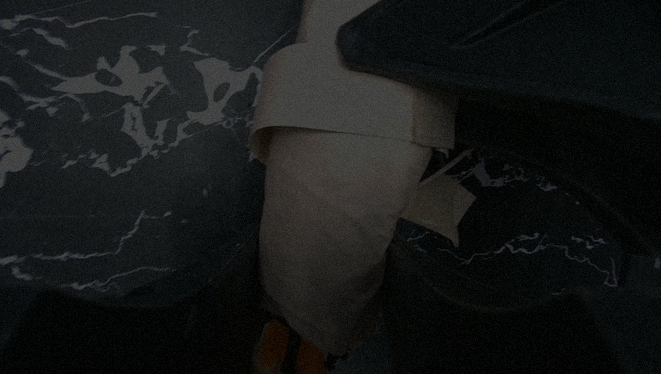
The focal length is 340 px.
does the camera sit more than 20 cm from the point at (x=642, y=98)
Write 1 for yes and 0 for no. 0
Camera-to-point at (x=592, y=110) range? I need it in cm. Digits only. 7.4
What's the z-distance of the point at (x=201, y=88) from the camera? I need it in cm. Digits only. 14.0
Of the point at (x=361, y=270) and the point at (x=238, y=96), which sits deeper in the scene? point at (x=238, y=96)
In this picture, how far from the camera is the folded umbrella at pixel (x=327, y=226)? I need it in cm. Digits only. 11.0
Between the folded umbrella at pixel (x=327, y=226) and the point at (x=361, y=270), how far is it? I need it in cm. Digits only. 1.9
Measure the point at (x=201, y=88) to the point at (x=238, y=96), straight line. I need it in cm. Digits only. 1.5
